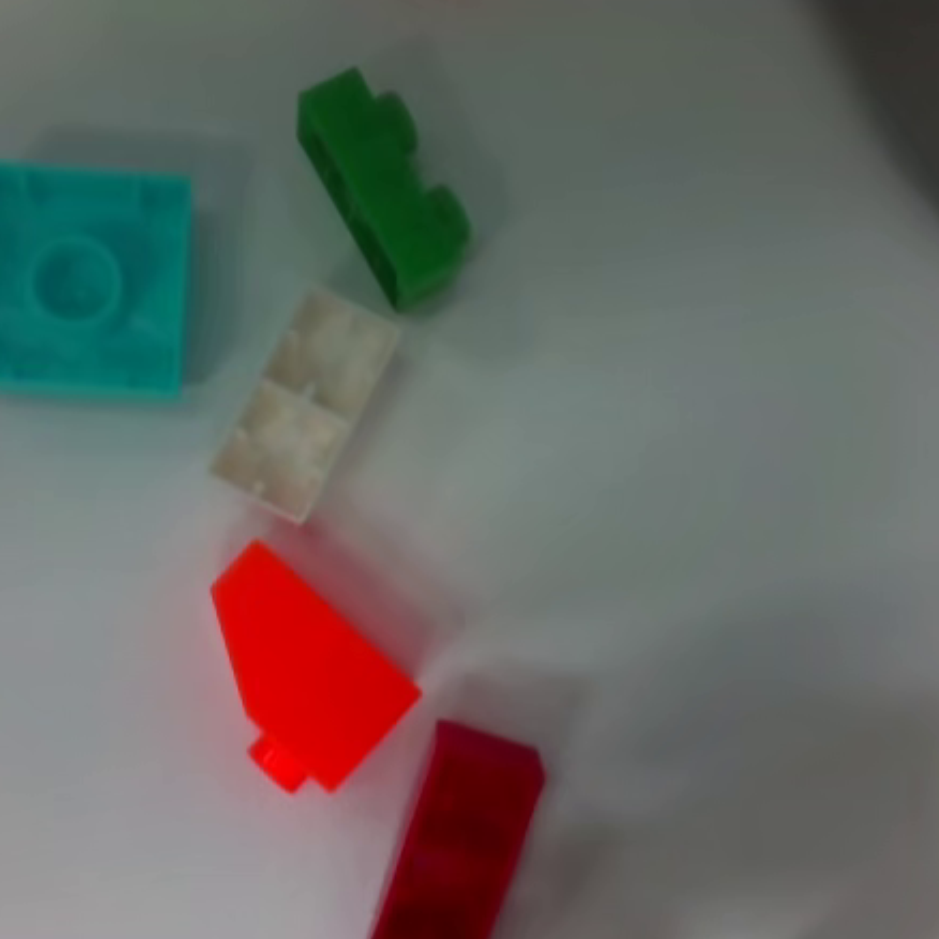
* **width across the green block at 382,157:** 1.4 centimetres
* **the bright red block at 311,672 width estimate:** 1.9 centimetres
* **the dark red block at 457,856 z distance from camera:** 18.0 centimetres
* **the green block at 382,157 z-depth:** 18.6 centimetres
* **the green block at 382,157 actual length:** 3.4 centimetres
